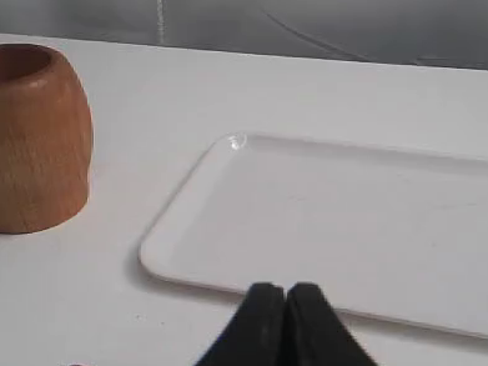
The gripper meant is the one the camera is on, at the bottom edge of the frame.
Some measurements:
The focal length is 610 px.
To get my fingers lined up with the mortar at (5, 139), which way and how far do I move sideways? A rough figure will do. Tell me briefly.
Answer:
17 centimeters left or so.
